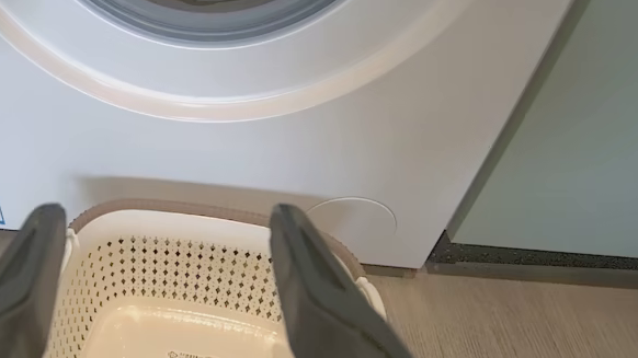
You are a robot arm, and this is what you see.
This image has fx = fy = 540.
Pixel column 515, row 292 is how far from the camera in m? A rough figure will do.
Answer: Maybe 0.74 metres.
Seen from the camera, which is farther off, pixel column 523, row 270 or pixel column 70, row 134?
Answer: Pixel column 523, row 270, it's more distant.
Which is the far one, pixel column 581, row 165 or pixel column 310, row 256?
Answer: Pixel column 581, row 165 sits farther back.
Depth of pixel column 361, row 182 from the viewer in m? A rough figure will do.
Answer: 0.58 metres from the camera.
